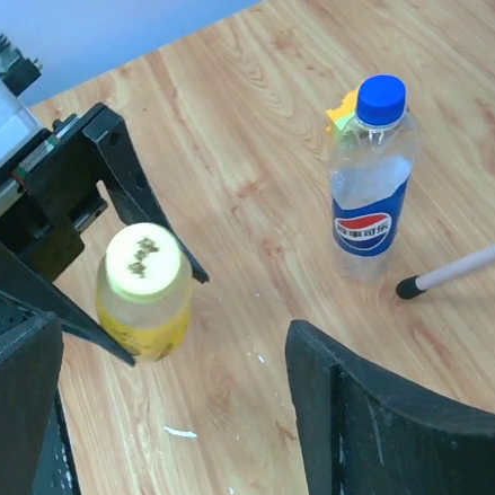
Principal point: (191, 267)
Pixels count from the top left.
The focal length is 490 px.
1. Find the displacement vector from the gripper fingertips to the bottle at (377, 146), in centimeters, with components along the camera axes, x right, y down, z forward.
(13.5, -10.3, 18.5)
